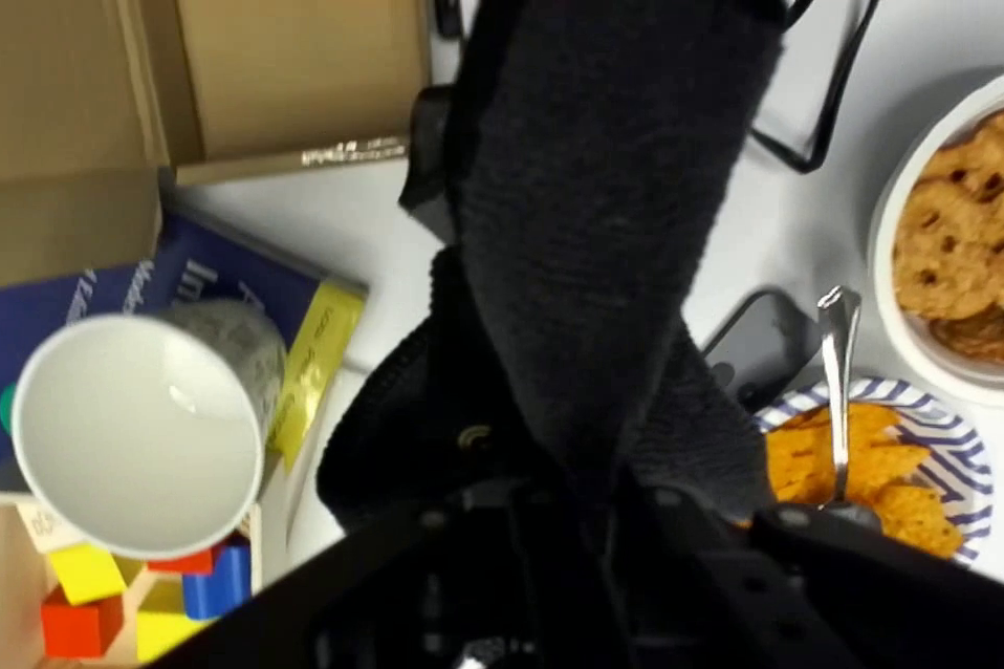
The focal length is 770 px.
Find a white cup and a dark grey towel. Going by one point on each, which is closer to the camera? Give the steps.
White cup: at (146, 394), depth ≈ 26.8 cm
Dark grey towel: at (565, 396), depth ≈ 13.1 cm
Depths: 13.1 < 26.8
Closer to the camera: dark grey towel
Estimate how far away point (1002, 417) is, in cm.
41.3
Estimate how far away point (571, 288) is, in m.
0.125
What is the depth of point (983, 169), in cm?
35.8
